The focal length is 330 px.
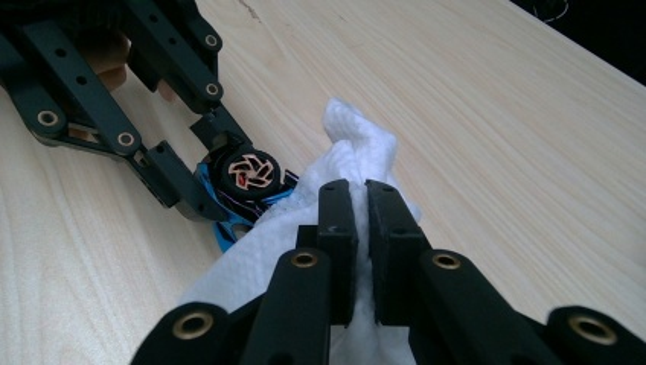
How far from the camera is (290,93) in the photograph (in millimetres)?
251

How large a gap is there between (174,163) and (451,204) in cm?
16.7

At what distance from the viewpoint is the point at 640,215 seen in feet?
0.784

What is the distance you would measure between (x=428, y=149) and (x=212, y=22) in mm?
215

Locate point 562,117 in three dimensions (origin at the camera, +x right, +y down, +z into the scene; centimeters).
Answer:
(21.6, -5.8, 29.5)

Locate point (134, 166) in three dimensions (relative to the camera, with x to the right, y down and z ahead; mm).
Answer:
(-72, -6, 127)

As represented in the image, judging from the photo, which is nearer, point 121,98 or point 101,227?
point 101,227

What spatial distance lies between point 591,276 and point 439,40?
9.82 inches

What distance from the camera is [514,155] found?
25.3cm

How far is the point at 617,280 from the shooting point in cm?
20.2

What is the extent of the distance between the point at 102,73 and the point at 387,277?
0.174 m

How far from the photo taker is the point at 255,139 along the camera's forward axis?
21.9 cm

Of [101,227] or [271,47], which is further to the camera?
[271,47]

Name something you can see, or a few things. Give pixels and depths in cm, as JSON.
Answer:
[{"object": "white wet wipe", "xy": [346, 163], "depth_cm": 9.7}, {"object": "car", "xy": [244, 195], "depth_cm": 12.7}]

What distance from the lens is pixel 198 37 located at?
143 millimetres

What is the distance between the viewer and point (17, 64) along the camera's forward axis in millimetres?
108

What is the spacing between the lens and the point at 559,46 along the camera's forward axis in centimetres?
37.8

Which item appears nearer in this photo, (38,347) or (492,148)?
(38,347)
